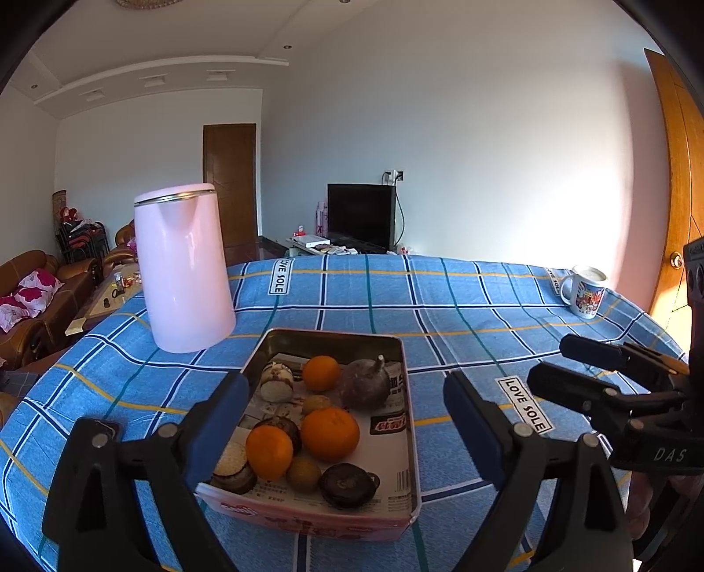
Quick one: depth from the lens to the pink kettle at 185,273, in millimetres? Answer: Close to 291 millimetres.
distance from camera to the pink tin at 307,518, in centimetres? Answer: Around 11.5 centimetres.
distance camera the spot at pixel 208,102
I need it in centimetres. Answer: 294.2 centimetres.
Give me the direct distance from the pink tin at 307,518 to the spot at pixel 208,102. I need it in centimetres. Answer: They're about 478.9 centimetres apart.
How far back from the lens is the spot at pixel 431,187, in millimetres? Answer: It's about 1530 millimetres away.
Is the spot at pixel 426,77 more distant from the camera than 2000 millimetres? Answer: No.
